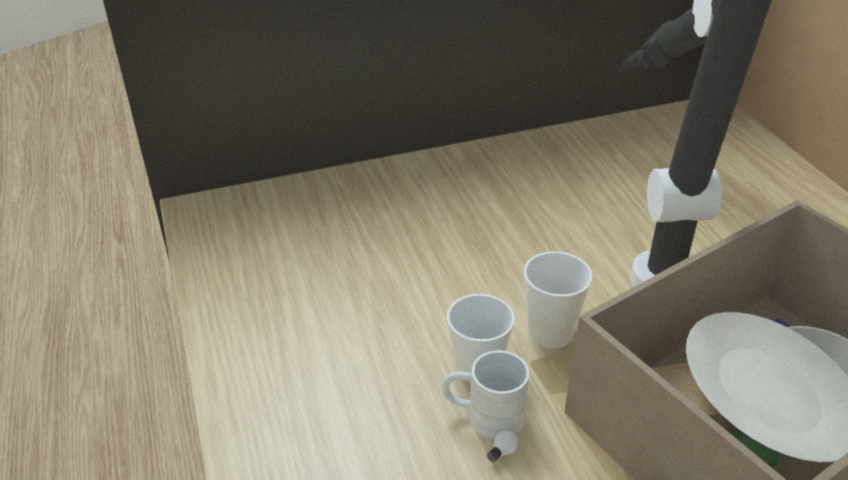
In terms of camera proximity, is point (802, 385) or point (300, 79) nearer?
point (802, 385)

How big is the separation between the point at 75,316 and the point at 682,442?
1875mm

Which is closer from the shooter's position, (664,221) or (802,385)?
(802,385)

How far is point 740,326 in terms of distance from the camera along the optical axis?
3.514 feet

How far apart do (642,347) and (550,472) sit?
20.9 centimetres

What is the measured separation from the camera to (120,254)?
252.0 cm

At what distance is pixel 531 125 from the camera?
1615 mm

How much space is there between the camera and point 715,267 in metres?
1.095

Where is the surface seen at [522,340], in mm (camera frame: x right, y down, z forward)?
(138, 141, 1182)

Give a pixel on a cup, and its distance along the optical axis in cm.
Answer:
(478,324), 114.4 cm

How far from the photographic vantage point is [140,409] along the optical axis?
205.7 cm

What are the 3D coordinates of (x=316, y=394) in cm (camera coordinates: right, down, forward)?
(-14.1, 20.3, 110.6)

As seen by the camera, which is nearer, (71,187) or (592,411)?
(592,411)

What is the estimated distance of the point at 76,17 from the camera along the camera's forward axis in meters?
3.711

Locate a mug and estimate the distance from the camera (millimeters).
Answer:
[489,403], 1010 millimeters

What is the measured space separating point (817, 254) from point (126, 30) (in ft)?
3.406

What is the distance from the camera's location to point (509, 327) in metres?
1.073

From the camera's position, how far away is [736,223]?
1388 millimetres

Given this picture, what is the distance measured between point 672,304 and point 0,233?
7.310 feet
